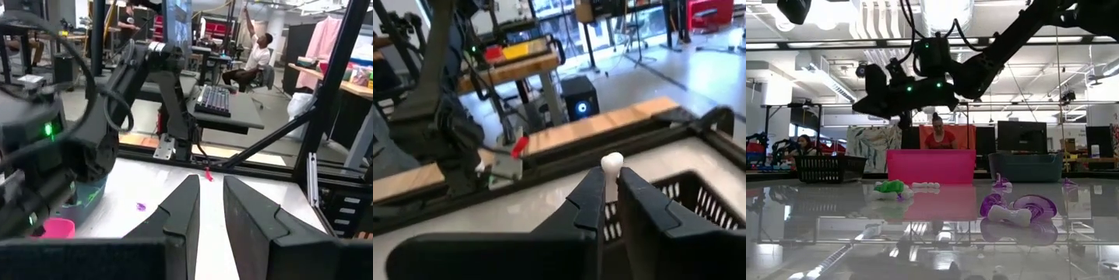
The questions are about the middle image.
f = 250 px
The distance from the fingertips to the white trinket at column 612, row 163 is 0.8 cm.
